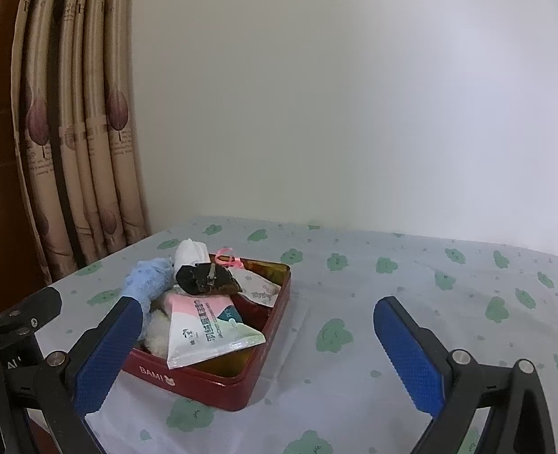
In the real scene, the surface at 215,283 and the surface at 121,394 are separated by 0.164m, point to point.
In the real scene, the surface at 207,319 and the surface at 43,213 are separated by 0.685m, point to point.
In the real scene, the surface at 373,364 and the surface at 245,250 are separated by 0.373m, point to point.
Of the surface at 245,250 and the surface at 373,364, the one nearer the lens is the surface at 373,364.
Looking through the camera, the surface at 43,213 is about 0.568m away.
